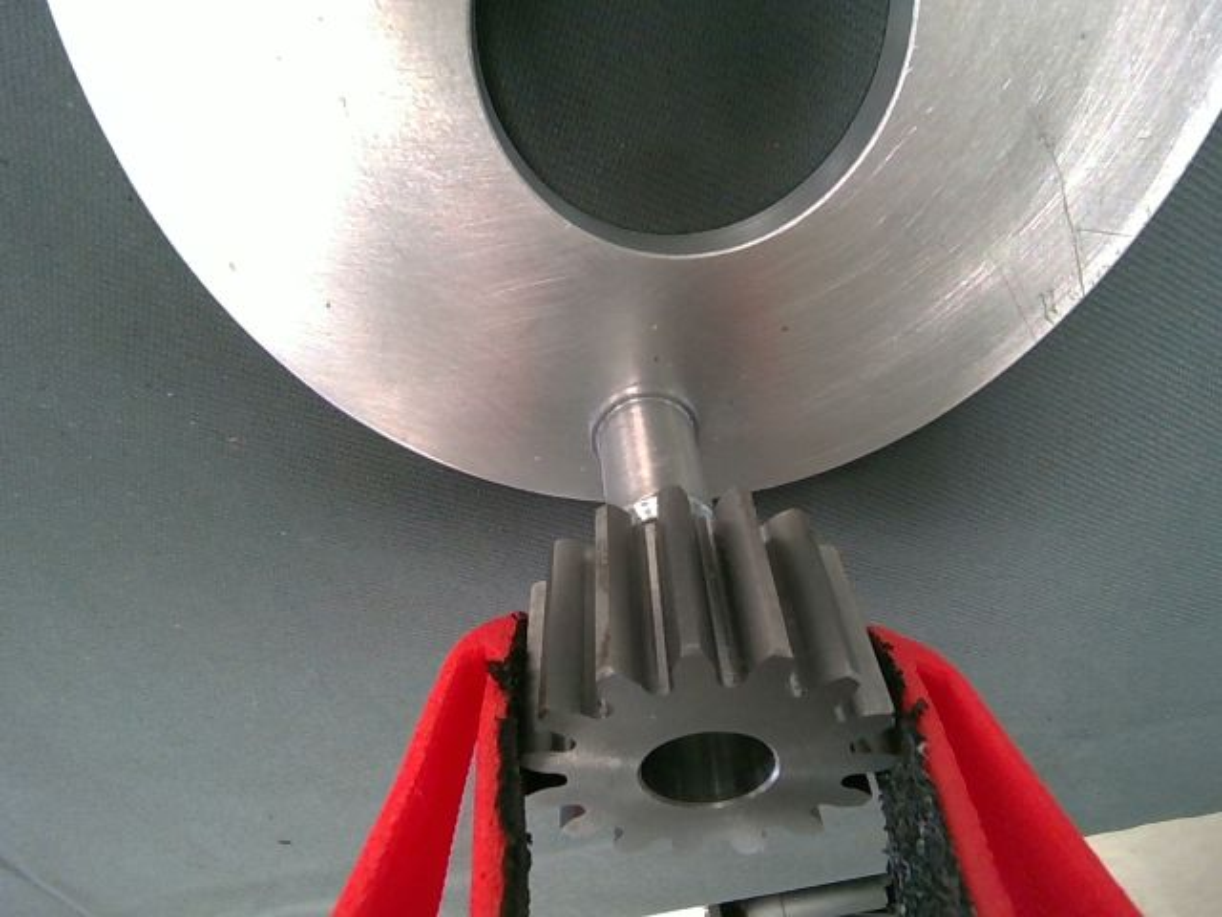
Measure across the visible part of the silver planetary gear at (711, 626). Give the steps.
Physical span ≈ 3.9 cm
Edge pixels: (705, 838), (715, 506)
Apparent span = √((715 − 705)² + (838 − 506)²) = 332 px
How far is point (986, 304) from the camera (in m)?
0.107
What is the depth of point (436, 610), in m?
0.145
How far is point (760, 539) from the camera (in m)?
0.081
